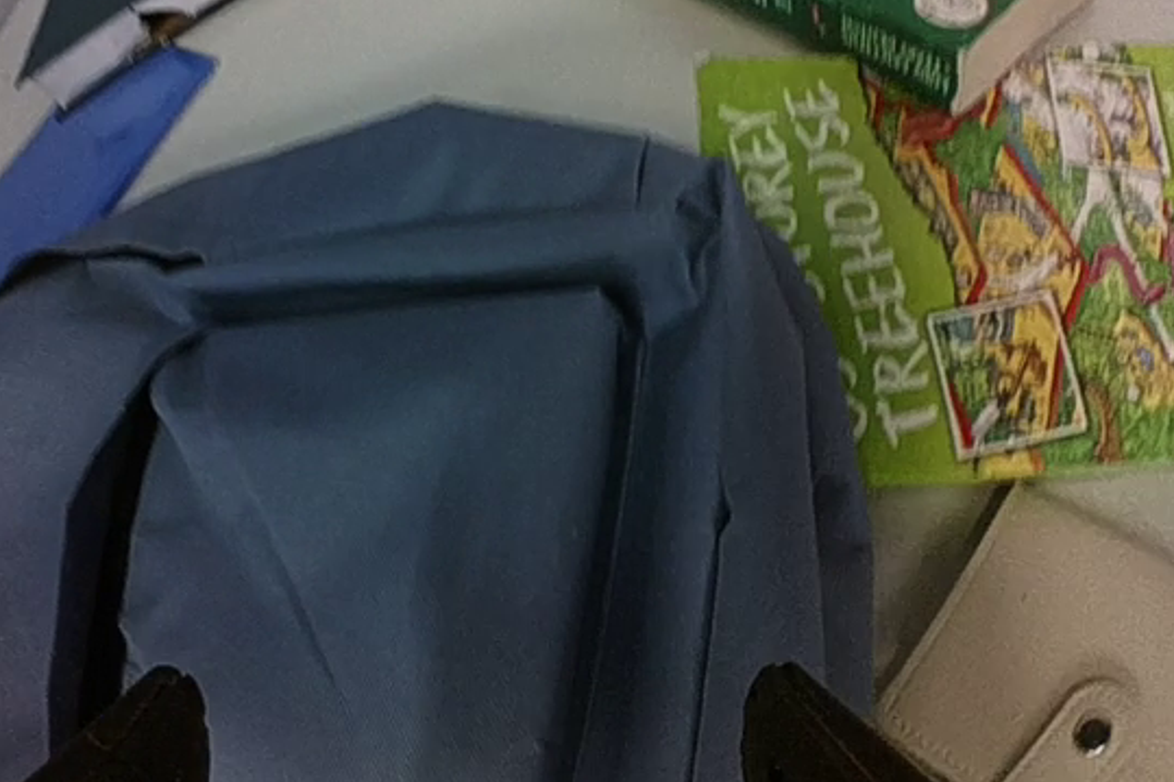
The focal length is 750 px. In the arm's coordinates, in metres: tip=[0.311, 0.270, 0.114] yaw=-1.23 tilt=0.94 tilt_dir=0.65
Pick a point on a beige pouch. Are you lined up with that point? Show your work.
Beige pouch: pixel (1046, 658)
Where the gripper would land if it went straight down: (642, 674)
Gap right in the image ≈ 0.104 m
Gap up in the image ≈ -0.010 m (as if seen from straight overhead; perspective puts the point's pixel above the landing spot)
Image right, in the arm's axes = (cos(yaw), sin(yaw)) = (cos(-1.23), sin(-1.23)) = (0.334, -0.942)
Image up, in the arm's axes = (-sin(yaw), cos(yaw)) = (0.942, 0.334)
Move = gap right * image right + gap up * image up = 0.104 * (0.334, -0.942) + (-0.010) * (0.942, 0.334) = (0.025, -0.101) m
Target = tip + move = (0.311, 0.270) + (0.025, -0.101) = (0.336, 0.169) m
Length of the move = sqrt(0.025^2 + (-0.101)^2) = 0.104 m
Lined up (within 0.02 m)? 0.104 >= 0.02, so no
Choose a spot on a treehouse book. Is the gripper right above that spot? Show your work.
Treehouse book: pixel (1024, 266)
Where the gripper would land if it went straight down: (642, 674)
Gap right in the image ≈ 0.120 m
Gap up in the image ≈ 0.092 m
Image right, in the arm's axes = (cos(yaw), sin(yaw)) = (cos(-1.23), sin(-1.23)) = (0.334, -0.942)
Image up, in the arm's axes = (-sin(yaw), cos(yaw)) = (0.942, 0.334)
Move = gap right * image right + gap up * image up = 0.120 * (0.334, -0.942) + 0.092 * (0.942, 0.334) = (0.127, -0.082) m
Target = tip + move = (0.311, 0.270) + (0.127, -0.082) = (0.438, 0.188) m
Length of the move = sqrt(0.127^2 + (-0.082)^2) = 0.151 m
Lined up (within 0.02 m)? 0.151 >= 0.02, so no
